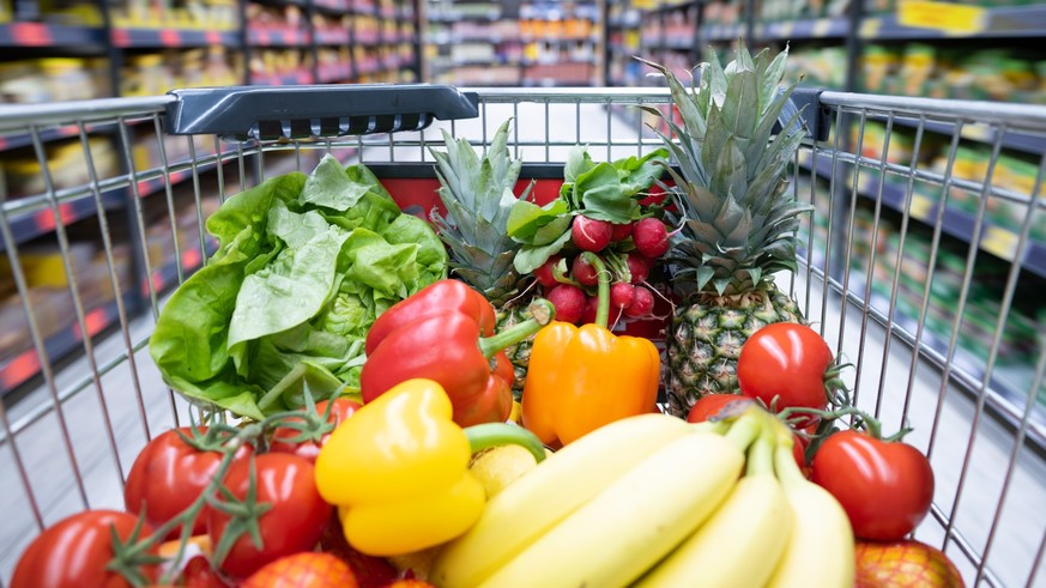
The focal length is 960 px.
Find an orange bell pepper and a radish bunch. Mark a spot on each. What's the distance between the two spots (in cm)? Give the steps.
Orange bell pepper: at (587, 375), depth ≈ 64.8 cm
Radish bunch: at (598, 231), depth ≈ 69.2 cm
Difference in the image plane ≈ 10.0 cm
Depth difference = 69.2 - 64.8 = 4.4 cm
Distance = √(difference in the image plane² + depth difference²) = √(10.0² + 4.4²) = 10.9 cm
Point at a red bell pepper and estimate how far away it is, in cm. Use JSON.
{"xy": [448, 350], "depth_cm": 55.4}
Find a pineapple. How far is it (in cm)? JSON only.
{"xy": [727, 219], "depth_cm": 68.6}
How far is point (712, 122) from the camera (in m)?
0.671
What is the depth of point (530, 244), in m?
0.720
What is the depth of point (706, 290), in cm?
72.2
